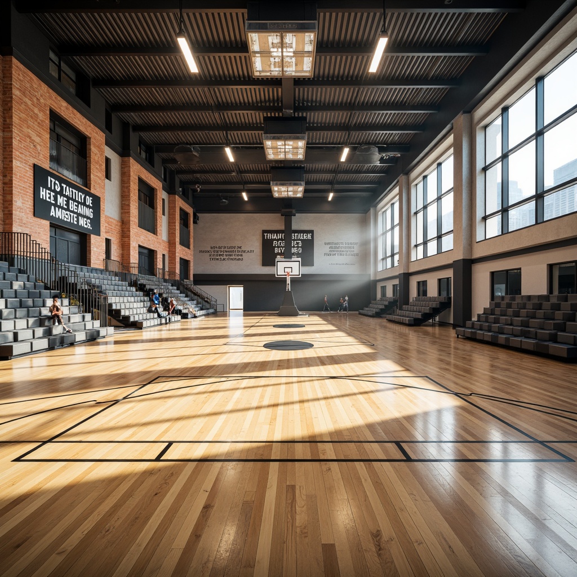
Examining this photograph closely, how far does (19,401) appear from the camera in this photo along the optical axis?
12.5 feet

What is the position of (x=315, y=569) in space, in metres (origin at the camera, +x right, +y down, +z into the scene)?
(0.11, 1.20, 1.50)

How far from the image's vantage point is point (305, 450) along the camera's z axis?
2639 millimetres

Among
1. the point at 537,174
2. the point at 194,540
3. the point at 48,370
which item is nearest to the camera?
the point at 194,540

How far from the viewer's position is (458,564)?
1540mm

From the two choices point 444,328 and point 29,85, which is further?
point 444,328

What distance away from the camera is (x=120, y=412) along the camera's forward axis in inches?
137

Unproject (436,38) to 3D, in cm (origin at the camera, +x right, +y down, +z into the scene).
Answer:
(383, -645, 907)

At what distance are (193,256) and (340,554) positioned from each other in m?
22.9

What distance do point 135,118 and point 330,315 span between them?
13245mm

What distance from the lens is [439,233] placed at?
13.9 meters

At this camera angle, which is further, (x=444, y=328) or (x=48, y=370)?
(x=444, y=328)

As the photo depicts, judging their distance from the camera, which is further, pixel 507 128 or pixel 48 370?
pixel 507 128

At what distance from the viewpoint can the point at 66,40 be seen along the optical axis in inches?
368

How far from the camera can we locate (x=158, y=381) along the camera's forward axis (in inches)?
188

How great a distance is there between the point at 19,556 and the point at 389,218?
20897 mm

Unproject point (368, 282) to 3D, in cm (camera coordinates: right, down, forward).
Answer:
(541, -44, 2369)

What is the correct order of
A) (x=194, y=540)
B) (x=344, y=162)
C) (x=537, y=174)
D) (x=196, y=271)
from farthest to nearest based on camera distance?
(x=196, y=271)
(x=344, y=162)
(x=537, y=174)
(x=194, y=540)

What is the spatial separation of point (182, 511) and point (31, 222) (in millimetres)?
10040

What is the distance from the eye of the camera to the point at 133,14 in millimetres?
8242

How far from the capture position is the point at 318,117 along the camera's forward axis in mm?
13000

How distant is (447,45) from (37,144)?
11.2 meters

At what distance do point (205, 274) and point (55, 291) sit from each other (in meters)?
14.8
